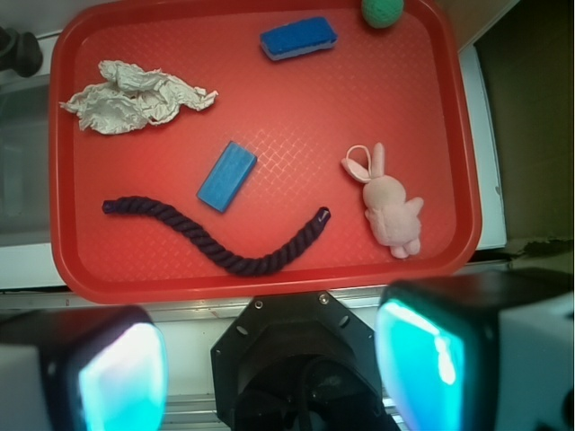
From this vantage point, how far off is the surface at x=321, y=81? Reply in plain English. The surface at x=321, y=81 has a depth from the camera of 295 mm.
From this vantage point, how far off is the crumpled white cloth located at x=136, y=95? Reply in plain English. The crumpled white cloth located at x=136, y=95 has a depth from the camera of 280 mm.
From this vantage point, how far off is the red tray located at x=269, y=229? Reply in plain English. The red tray located at x=269, y=229 has a depth from the camera of 284 mm.
